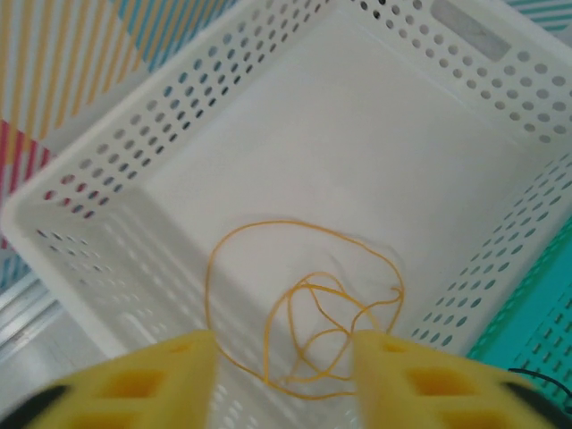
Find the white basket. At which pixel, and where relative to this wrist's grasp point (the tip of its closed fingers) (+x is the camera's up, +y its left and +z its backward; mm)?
(107, 180), offset (62, 130, -168)

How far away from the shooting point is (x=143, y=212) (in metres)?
0.29

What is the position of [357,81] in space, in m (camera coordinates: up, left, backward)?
(0.119, -0.068, -0.312)

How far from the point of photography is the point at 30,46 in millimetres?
175

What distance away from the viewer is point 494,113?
29.6cm

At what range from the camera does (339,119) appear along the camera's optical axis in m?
0.30

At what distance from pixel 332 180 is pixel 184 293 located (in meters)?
0.15

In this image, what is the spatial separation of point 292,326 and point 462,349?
119 millimetres

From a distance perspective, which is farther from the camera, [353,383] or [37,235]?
[353,383]

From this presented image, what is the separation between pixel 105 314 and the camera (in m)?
0.20

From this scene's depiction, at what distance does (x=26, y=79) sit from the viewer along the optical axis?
7.31 inches

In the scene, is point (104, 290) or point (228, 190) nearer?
point (104, 290)

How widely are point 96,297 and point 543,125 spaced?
0.35m

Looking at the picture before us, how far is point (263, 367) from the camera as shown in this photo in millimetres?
260

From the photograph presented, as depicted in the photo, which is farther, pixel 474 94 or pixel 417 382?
pixel 474 94

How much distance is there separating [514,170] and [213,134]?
0.26 meters

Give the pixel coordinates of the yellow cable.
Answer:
(323,288)

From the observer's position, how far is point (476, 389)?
0.06 metres

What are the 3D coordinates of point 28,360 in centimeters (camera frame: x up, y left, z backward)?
(-10.9, 19.0, -26.1)
